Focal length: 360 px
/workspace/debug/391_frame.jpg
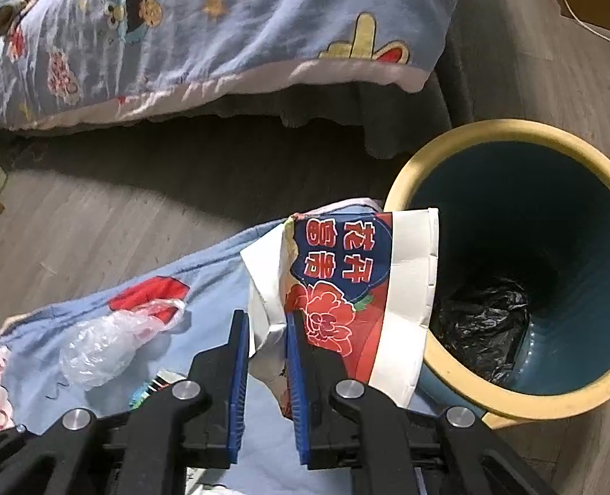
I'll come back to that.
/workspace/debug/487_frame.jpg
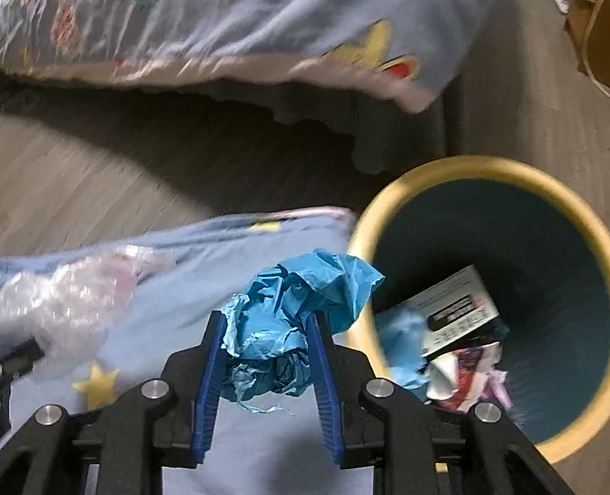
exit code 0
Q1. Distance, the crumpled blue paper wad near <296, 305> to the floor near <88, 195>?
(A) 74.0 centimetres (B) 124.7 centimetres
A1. (A) 74.0 centimetres

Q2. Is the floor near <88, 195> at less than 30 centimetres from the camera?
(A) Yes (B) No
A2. (B) No

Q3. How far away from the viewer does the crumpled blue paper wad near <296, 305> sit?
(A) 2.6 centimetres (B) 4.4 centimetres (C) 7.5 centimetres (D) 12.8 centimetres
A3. (D) 12.8 centimetres

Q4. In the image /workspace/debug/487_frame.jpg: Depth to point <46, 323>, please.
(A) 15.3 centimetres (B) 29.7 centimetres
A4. (A) 15.3 centimetres

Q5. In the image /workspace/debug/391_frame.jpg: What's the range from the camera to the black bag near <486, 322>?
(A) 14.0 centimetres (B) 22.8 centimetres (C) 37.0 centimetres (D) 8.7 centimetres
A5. (C) 37.0 centimetres

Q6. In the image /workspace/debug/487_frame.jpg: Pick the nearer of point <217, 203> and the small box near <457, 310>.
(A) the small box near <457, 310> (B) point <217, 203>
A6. (A) the small box near <457, 310>

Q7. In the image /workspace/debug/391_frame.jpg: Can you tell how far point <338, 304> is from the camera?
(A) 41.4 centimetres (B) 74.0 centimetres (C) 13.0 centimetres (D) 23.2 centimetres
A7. (C) 13.0 centimetres

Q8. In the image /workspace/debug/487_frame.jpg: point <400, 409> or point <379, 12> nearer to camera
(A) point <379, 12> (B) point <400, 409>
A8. (B) point <400, 409>

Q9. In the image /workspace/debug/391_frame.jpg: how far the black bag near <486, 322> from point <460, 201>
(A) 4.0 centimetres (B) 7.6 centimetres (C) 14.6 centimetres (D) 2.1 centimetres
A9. (C) 14.6 centimetres

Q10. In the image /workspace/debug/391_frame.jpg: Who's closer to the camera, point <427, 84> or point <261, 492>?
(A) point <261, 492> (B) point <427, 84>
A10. (A) point <261, 492>

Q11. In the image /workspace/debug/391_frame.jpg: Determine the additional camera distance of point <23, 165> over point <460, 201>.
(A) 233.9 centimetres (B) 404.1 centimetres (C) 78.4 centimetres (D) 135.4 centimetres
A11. (C) 78.4 centimetres

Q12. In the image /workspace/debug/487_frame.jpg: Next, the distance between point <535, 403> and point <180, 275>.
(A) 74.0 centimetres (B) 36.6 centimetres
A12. (B) 36.6 centimetres

